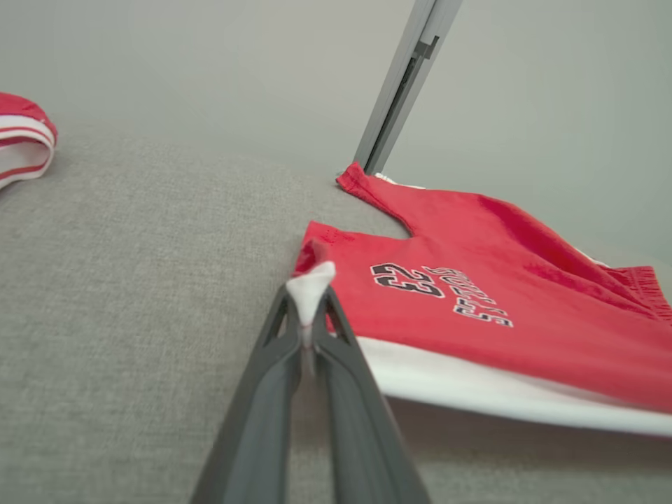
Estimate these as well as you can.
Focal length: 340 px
Hey, which is nearer the camera, the spot at x=593, y=171 or the spot at x=5, y=18?
the spot at x=5, y=18
When you look at this picture and think about how far things are from the camera, which would you say is nearer, the spot at x=547, y=432 or the spot at x=304, y=74?
The spot at x=547, y=432 is the nearer one.
What's the depth of the spot at x=456, y=115 in this frame (cm)? No need to be exact.
About 67 centimeters.
From the spot at x=547, y=432, how far is the spot at x=178, y=82 (cm)? No need to be exact.
It's about 66 centimeters.
Tell me if the spot at x=379, y=84 is nearer to the camera than 100 centimeters. Yes or no?
yes
